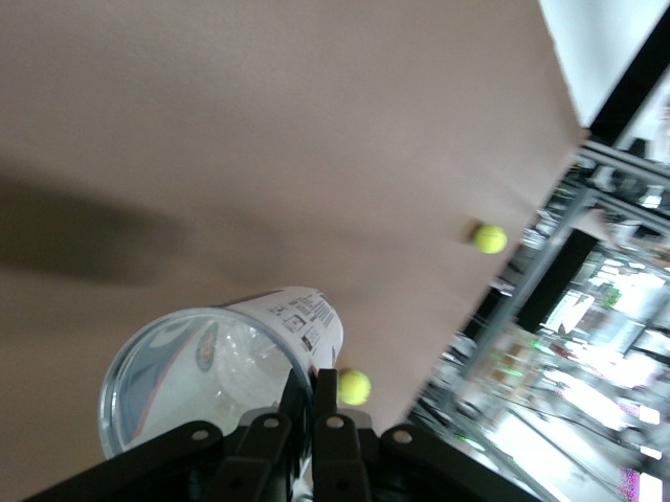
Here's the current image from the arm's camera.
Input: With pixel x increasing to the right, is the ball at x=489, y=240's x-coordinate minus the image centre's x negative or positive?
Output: positive
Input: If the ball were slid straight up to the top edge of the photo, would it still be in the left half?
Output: no
